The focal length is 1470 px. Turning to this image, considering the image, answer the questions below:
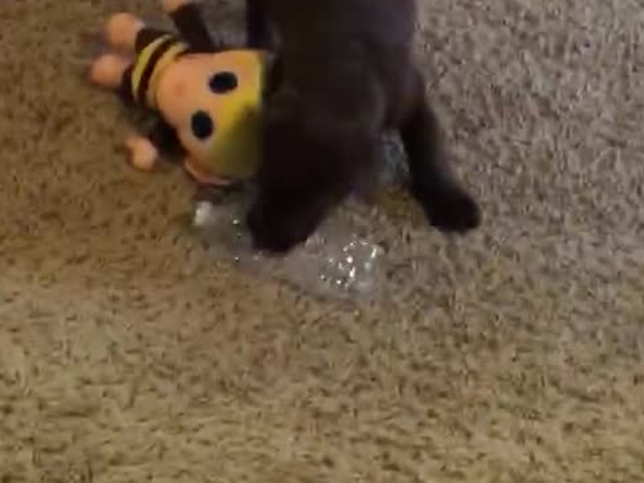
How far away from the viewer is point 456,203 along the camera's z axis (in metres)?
1.45

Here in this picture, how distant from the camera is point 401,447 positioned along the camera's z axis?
127cm

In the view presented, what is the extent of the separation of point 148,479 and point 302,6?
18.0 inches

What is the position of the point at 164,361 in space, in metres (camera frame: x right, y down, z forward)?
(-0.14, 0.11, 1.31)

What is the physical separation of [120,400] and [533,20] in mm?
728

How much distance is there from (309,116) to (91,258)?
257 millimetres

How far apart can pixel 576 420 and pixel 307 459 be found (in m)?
0.25

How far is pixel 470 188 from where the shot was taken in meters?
1.51

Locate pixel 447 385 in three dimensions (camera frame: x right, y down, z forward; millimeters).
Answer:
(113, 130, 1326)

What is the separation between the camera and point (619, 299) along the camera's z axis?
1.42 meters

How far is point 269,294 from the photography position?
1380 millimetres

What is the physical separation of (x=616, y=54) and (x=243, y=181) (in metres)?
0.51

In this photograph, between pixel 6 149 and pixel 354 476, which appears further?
pixel 6 149

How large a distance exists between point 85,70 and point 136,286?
12.2 inches

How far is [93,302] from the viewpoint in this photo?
53.2 inches

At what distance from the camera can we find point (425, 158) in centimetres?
145

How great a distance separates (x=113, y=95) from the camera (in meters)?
1.55

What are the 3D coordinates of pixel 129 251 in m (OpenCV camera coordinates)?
(-0.18, 0.01, 1.40)

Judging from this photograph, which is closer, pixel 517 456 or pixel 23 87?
pixel 517 456

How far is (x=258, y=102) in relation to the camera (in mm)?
1384
